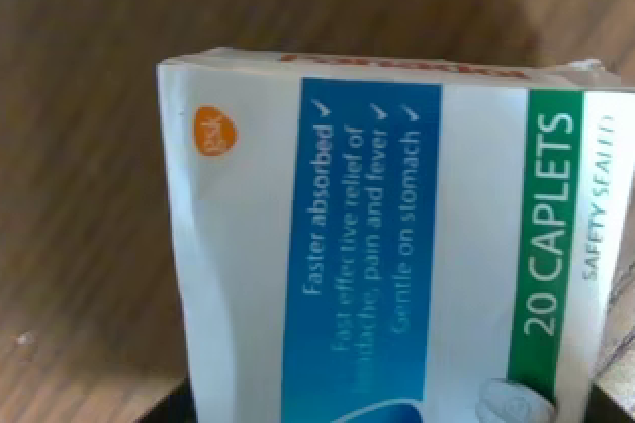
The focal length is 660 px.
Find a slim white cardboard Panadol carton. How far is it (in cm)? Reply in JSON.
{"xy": [401, 189], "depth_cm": 6.6}
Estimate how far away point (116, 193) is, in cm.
10.7
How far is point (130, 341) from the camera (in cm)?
11.1
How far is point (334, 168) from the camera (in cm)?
6.6
